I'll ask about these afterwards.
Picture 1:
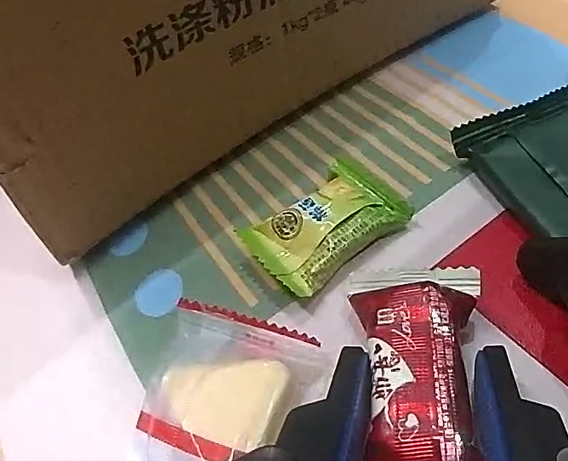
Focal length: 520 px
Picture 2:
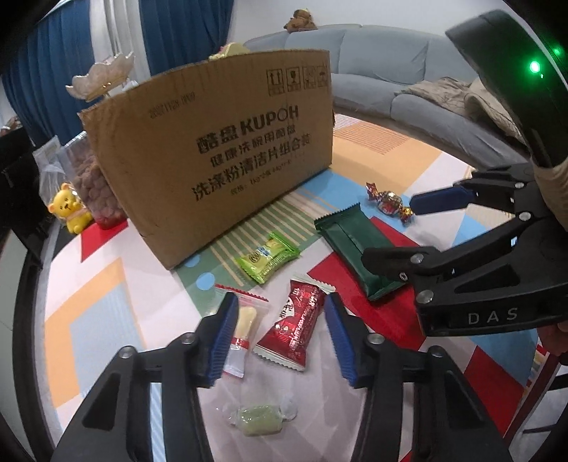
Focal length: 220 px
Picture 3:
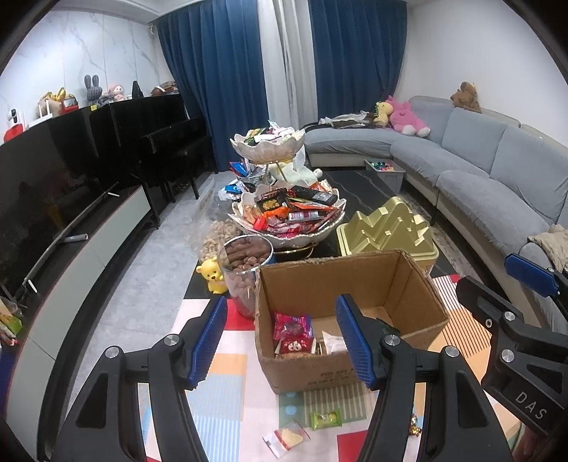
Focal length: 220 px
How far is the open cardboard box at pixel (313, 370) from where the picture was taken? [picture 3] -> about 8.5 in
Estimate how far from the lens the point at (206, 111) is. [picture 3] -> about 82.7 in
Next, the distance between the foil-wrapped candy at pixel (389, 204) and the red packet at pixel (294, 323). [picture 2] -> about 6.0 in
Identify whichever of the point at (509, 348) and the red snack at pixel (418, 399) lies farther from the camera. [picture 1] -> the point at (509, 348)
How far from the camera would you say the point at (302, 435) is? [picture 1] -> about 3.5 in
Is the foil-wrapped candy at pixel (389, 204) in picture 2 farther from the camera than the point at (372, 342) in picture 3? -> yes
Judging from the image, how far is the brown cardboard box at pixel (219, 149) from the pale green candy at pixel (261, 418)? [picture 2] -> about 7.3 in
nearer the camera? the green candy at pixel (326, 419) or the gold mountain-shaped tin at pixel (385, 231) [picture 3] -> the green candy
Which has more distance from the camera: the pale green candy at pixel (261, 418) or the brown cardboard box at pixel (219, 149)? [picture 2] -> the brown cardboard box
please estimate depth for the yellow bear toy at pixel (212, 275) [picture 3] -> about 17.3 in
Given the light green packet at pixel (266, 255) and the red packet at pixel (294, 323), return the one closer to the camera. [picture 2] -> the red packet
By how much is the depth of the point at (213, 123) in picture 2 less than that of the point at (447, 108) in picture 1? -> 2.1 in
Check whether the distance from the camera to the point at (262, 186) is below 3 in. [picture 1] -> no
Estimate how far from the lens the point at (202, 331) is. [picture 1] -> about 5.5 in
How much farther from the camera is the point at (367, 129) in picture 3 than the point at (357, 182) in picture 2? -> 58.9 in
